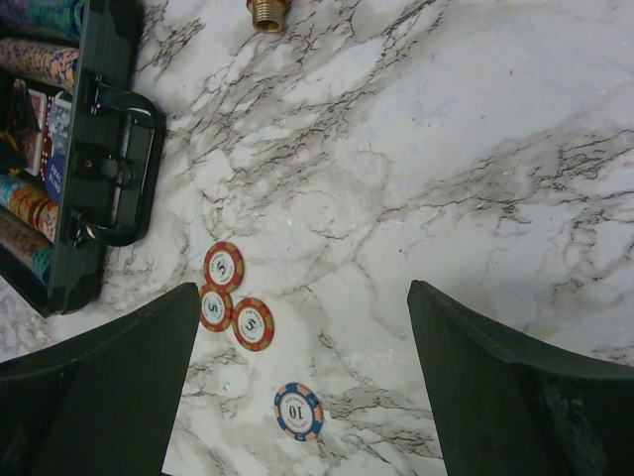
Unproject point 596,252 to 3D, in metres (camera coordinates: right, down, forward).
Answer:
(0.126, 0.006, 0.175)

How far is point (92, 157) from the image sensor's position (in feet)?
1.125

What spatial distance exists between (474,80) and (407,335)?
14.4 cm

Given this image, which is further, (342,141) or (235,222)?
(235,222)

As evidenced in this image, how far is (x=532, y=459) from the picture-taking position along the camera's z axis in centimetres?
6.9

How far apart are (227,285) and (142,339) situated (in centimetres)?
20.3

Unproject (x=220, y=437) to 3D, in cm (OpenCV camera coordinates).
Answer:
(-8.2, 16.2, 31.7)

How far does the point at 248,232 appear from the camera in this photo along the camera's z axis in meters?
0.291

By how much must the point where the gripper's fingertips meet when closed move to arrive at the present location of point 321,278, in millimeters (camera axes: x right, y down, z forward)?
(7, 5, 108)

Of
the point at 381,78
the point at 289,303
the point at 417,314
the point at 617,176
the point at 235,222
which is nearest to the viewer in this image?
the point at 417,314

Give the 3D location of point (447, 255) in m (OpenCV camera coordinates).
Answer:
(0.070, 0.008, 0.212)

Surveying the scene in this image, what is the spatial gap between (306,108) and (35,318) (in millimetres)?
478

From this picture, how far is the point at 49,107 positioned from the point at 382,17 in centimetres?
37.3

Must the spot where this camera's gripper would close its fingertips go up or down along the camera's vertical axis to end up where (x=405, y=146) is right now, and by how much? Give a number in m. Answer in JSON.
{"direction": "up", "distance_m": 0.073}

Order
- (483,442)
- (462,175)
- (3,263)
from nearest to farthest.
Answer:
(483,442), (462,175), (3,263)

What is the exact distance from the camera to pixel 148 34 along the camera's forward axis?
1.147 ft

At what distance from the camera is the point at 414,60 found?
218 millimetres

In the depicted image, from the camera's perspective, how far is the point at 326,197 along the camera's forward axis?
25.3 centimetres

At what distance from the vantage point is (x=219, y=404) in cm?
31.6

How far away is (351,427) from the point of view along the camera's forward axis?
0.817 feet

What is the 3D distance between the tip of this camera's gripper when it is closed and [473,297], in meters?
0.104

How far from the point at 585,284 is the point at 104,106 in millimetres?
370

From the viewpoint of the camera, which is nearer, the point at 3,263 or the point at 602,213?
the point at 602,213

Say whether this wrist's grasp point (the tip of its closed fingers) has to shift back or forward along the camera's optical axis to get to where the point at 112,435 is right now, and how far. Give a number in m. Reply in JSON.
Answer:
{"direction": "back", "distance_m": 0.063}

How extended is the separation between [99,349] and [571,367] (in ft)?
0.308

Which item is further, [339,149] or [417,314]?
[339,149]

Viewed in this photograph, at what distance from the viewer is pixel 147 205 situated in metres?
0.349
